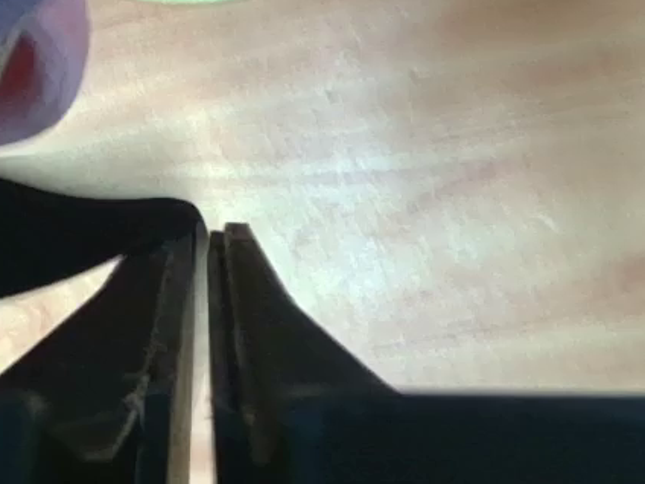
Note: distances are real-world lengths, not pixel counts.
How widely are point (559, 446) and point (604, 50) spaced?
169 mm

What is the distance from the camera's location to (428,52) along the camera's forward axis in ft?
0.67

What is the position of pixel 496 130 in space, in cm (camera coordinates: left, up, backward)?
(-3.5, 2.3, -20.5)

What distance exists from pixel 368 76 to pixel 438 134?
19 mm

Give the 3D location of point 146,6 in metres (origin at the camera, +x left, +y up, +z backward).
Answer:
(0.041, 0.055, -0.223)

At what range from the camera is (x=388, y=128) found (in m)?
0.21

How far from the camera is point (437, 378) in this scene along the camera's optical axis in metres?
0.23

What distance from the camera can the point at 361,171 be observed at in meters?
0.22

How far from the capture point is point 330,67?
21.2 centimetres

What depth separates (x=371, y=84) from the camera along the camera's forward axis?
21.0 cm

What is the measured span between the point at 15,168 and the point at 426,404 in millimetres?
231

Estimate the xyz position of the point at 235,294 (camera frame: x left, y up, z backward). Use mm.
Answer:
(10, -6, -109)

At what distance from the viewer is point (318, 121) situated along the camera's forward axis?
217mm

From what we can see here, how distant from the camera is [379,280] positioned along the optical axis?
225 mm

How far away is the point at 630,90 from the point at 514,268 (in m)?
0.04

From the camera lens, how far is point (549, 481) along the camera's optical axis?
0.04 metres
